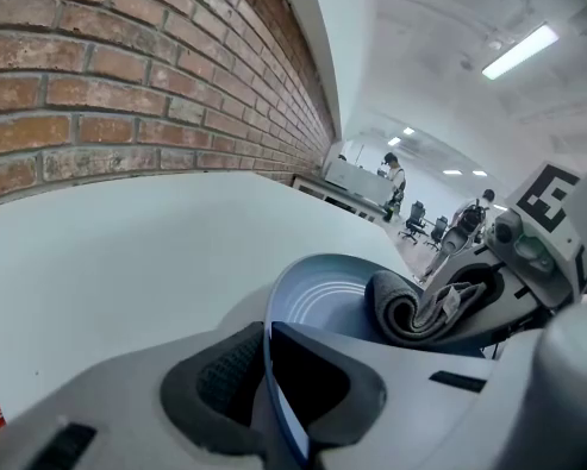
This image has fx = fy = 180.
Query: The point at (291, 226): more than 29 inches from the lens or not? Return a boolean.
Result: False
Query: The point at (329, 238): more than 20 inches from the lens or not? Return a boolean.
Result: False
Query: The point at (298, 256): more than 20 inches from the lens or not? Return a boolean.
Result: False
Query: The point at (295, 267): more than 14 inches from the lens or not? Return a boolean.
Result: False
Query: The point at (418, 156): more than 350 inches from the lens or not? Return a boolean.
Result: False
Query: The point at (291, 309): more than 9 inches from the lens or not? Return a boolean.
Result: False
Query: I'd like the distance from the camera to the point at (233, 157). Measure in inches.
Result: I'd estimate 23.9 inches.
